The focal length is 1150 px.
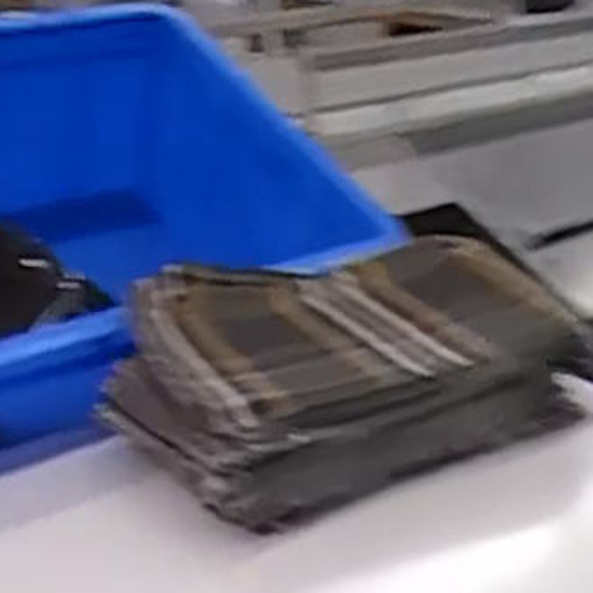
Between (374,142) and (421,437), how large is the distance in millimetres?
706

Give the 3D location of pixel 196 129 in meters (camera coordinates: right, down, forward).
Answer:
(-0.087, -0.146, 1.027)

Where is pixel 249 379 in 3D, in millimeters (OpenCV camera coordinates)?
(-27, 48, 661)

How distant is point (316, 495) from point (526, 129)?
0.89 meters

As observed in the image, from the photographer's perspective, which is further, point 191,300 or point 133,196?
point 133,196

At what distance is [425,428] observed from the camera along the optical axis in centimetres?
68.5

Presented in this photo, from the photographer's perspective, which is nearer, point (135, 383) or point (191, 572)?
point (191, 572)

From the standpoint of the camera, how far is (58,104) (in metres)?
0.98

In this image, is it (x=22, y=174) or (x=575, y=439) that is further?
(x=22, y=174)

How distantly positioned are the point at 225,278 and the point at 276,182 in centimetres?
29.1

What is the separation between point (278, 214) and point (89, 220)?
17.3cm

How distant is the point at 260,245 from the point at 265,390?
0.45 metres

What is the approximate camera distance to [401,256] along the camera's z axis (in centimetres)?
82.2

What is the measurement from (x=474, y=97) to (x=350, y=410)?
89.1 centimetres

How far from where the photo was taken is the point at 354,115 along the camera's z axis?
1359 millimetres

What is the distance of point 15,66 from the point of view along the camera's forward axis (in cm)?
94.8

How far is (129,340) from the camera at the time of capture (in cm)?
73.3

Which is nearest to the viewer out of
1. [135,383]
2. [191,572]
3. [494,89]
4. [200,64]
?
[191,572]

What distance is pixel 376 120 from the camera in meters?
1.39

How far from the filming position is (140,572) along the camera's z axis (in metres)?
0.63

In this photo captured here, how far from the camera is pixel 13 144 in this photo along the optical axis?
993 mm

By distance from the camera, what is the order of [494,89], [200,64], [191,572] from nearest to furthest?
[191,572]
[200,64]
[494,89]

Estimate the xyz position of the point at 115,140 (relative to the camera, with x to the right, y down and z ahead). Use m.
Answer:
(-0.158, -0.135, 1.023)
